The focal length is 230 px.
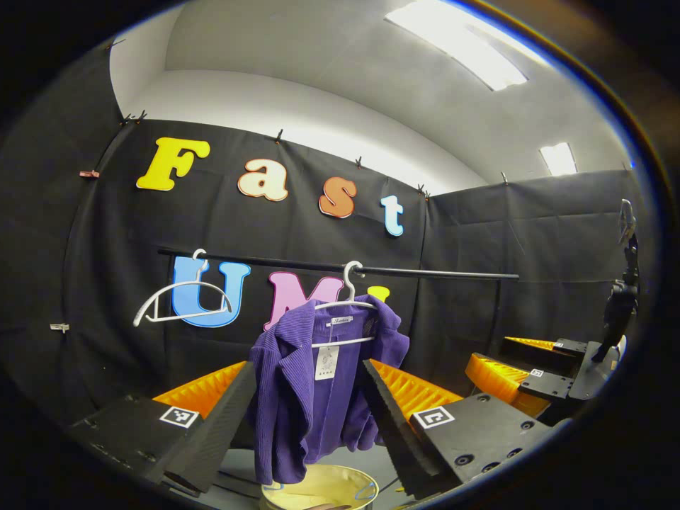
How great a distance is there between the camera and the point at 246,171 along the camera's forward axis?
88.9 cm

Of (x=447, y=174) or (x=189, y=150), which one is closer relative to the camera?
(x=189, y=150)

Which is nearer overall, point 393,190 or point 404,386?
point 404,386

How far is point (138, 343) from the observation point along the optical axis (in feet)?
1.814

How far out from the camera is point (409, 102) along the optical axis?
1734 mm

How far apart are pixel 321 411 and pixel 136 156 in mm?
1291

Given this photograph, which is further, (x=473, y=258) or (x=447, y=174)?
(x=447, y=174)

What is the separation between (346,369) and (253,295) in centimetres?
51.7

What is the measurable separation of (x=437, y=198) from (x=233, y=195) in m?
1.273

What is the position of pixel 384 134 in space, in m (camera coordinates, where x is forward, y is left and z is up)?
(1.923, -0.484, 1.334)

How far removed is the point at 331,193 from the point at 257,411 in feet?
3.452

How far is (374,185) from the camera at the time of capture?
1.270 meters

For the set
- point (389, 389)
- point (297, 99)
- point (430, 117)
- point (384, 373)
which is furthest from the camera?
point (430, 117)

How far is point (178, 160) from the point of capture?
72.1 centimetres

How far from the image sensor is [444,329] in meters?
1.197

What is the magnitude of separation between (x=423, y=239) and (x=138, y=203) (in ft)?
5.057

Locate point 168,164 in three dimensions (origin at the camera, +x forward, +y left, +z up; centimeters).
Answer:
(69.5, 71.7, 45.5)

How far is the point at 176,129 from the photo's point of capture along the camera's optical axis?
28.63 inches

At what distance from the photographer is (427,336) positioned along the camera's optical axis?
124.0 cm

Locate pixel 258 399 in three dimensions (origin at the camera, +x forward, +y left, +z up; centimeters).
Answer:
(28.1, 12.4, -27.1)

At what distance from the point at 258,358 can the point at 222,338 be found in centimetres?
55.9

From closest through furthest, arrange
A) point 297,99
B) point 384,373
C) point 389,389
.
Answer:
point 389,389, point 384,373, point 297,99

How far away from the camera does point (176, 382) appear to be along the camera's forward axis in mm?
607
